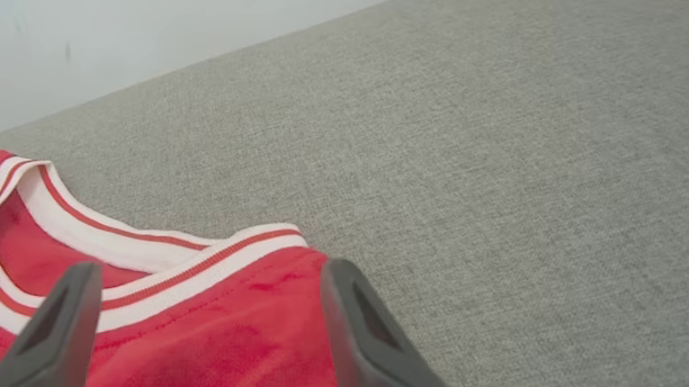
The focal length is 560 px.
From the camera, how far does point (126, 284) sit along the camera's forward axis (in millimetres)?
180

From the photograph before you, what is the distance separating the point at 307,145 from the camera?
24.7cm

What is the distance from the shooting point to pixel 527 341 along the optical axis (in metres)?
0.15

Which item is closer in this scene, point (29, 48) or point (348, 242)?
point (348, 242)

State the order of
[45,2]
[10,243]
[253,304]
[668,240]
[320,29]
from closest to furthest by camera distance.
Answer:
[253,304]
[668,240]
[10,243]
[320,29]
[45,2]

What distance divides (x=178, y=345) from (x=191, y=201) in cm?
9.8

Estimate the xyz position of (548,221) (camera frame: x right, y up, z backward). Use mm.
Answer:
(64, -10, -190)

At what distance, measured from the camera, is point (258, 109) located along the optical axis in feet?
0.95

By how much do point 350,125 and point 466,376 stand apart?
13.7 cm

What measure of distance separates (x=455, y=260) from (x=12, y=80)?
1.641ft

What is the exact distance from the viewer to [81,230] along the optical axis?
21.6cm

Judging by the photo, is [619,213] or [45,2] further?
[45,2]

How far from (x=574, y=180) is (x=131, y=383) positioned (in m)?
0.16

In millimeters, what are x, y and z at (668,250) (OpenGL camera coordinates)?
(91, -17, -174)

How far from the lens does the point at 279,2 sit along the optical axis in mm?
539

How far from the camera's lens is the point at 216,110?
29.7cm

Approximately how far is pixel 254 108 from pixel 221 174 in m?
0.06

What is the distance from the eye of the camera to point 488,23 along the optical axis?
1.081 feet

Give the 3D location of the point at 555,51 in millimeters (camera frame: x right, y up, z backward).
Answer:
(95, 64, -285)

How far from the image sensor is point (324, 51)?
344 mm

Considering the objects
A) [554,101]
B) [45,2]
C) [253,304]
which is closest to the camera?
[253,304]

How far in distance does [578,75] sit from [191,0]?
1.225 ft
